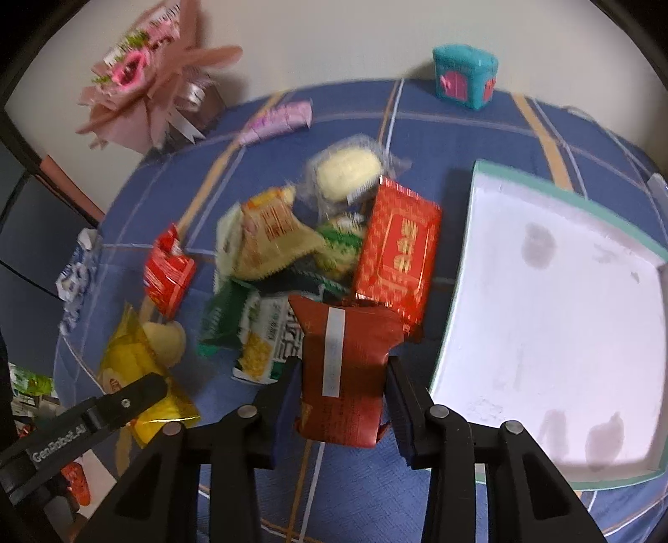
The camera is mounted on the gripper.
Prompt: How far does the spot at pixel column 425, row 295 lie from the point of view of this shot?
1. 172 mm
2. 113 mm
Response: 1.

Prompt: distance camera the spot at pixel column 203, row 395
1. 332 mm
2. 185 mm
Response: 2.

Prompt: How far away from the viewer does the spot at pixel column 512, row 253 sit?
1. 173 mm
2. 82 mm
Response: 1.

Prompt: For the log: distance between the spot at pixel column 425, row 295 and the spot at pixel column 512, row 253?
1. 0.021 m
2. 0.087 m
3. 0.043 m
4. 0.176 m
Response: 2.

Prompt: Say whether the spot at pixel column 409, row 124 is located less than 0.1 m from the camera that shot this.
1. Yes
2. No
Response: 2.

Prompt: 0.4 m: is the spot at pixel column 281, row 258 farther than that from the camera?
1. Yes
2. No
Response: 2.

